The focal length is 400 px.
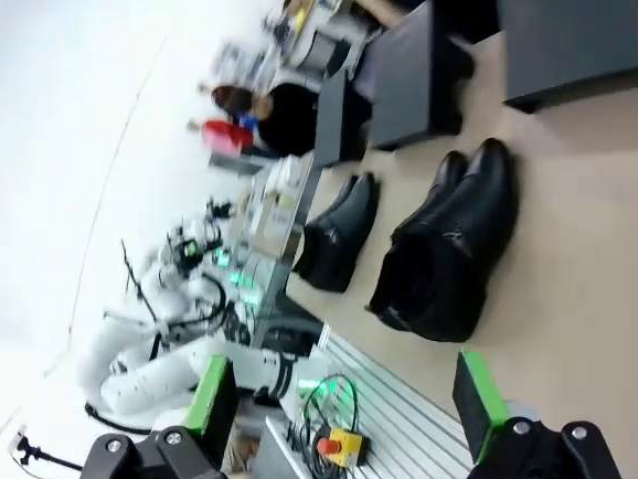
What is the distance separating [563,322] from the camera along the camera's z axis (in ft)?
1.111

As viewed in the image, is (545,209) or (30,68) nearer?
(545,209)

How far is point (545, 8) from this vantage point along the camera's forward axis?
353mm

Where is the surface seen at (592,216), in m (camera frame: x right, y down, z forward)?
(0.278, -0.026, 0.340)

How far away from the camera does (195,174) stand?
4.806 m

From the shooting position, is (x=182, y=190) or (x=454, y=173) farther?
(x=182, y=190)

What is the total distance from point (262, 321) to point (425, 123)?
1.741 m

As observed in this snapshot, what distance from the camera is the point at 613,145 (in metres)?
0.330

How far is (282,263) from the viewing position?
2.136 metres

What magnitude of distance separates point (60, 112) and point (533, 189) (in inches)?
204.60

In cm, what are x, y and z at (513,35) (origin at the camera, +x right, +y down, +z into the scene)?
(23.9, -25.6, 41.0)

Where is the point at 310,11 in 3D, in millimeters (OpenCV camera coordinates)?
(-110, -2604, 4053)

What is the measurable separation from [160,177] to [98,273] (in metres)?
1.389

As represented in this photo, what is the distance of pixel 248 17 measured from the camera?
16.554 feet

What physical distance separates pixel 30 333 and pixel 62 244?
1174 mm

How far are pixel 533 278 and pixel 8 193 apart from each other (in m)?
5.241

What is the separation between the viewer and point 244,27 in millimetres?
5026

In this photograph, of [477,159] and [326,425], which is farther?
[326,425]

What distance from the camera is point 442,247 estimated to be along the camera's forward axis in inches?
17.37

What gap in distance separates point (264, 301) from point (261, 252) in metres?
0.417

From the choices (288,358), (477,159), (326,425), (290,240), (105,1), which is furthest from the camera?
(105,1)

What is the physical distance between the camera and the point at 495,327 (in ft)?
1.399

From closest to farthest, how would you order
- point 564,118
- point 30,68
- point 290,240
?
point 564,118 → point 290,240 → point 30,68
